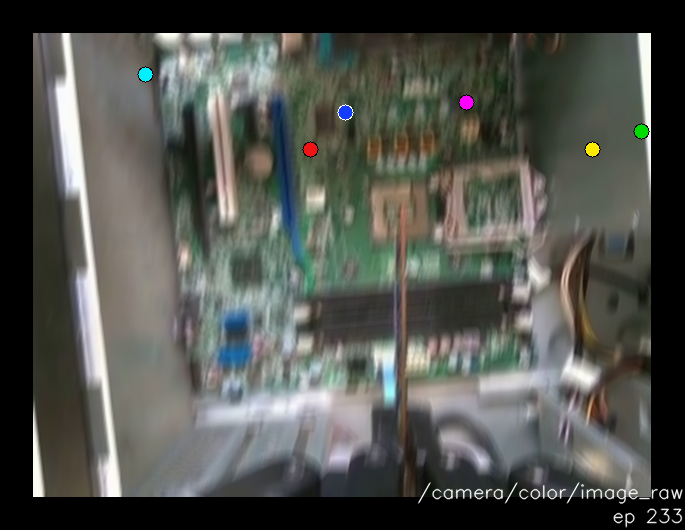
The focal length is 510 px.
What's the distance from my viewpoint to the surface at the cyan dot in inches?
13.4 inches.

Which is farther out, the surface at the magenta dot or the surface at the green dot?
The surface at the magenta dot.

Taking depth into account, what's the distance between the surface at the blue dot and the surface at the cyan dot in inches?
5.4 inches.

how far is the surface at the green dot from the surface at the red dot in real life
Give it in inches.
8.2 inches.

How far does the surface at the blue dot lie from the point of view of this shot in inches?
13.8 inches.

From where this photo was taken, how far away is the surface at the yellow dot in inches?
10.1 inches.

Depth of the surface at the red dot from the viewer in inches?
13.9 inches.

